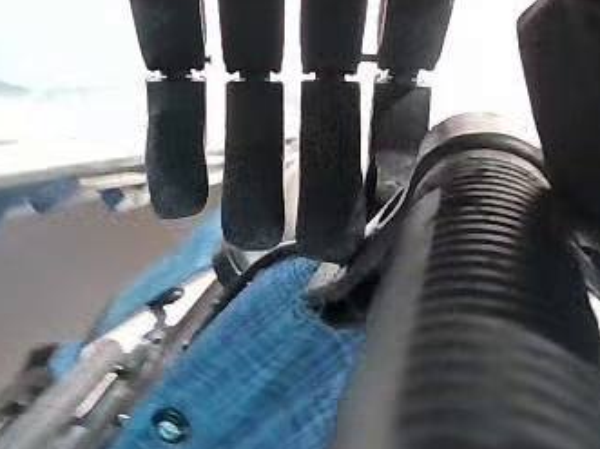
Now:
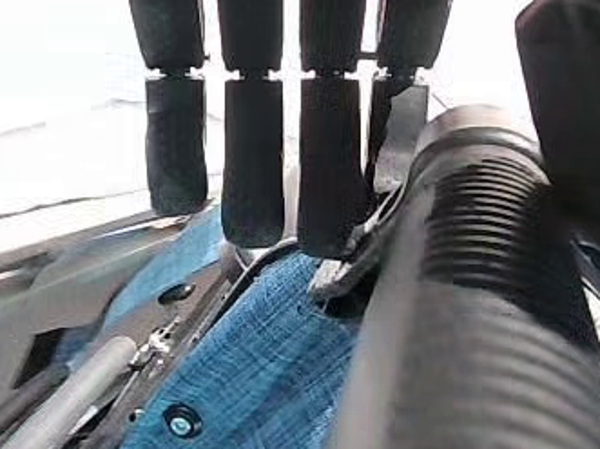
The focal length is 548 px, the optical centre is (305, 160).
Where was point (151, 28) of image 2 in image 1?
on the gripper
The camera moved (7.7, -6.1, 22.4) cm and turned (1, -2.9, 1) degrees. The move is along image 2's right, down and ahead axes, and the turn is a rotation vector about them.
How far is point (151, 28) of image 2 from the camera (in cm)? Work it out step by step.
Match in image 1: it moves with the camera, so can't triangulate
Depth ~ 11.3 cm
